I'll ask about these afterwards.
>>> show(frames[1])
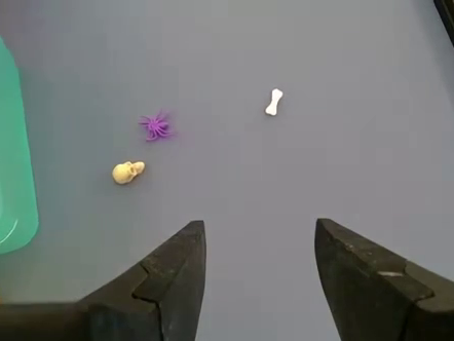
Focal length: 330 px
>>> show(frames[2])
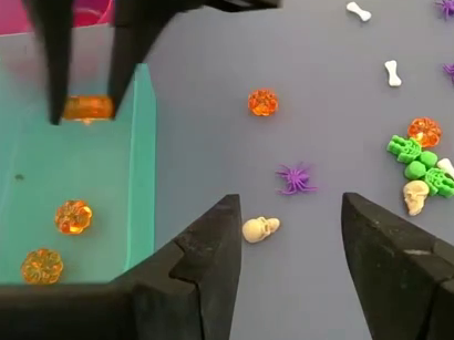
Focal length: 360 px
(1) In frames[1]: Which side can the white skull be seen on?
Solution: left
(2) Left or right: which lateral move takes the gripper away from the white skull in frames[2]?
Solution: left
